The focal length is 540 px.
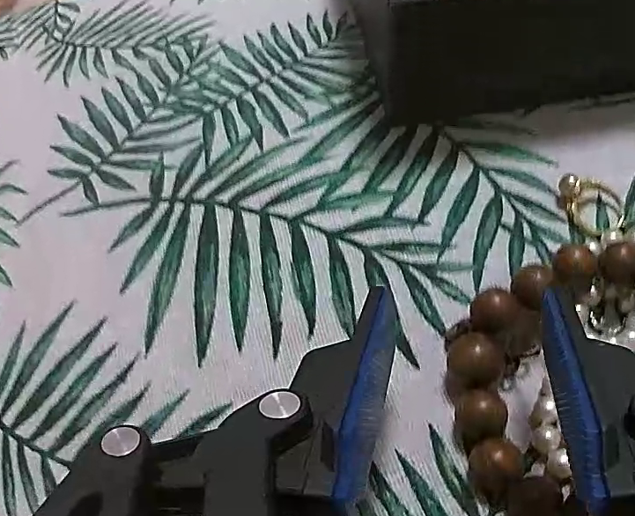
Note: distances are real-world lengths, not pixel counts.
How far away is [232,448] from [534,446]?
0.088 meters

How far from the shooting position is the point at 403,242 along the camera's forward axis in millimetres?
173

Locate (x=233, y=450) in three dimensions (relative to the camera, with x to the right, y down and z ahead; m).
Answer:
(-0.014, 0.029, 0.077)

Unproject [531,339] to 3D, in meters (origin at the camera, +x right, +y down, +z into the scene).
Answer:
(0.059, 0.024, 0.143)

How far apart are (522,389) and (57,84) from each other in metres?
0.250

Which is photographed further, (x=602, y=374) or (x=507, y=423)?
(x=507, y=423)

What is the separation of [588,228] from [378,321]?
3.74 inches

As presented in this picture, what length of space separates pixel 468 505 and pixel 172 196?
142 mm

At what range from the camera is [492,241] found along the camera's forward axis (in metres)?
0.169

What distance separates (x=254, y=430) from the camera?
0.267 feet

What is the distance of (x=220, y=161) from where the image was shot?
20.3 centimetres

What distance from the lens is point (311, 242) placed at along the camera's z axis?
0.585 ft

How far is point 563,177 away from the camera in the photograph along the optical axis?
0.558 feet

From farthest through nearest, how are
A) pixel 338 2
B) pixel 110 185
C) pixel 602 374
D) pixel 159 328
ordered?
pixel 338 2 > pixel 110 185 > pixel 159 328 > pixel 602 374

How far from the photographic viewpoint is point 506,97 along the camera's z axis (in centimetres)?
19.4

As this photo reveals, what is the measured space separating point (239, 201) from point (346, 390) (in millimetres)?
112

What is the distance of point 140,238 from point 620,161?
0.181 meters

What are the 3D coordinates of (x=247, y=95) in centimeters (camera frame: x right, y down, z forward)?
(-3.2, -6.7, 22.4)

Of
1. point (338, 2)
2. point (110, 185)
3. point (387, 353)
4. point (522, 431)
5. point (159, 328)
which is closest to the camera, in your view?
point (387, 353)

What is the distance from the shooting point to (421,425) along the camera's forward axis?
0.460 ft

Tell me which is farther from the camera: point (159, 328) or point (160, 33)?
point (160, 33)

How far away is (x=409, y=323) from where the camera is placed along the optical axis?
15.8 cm

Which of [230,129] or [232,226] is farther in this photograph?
[230,129]
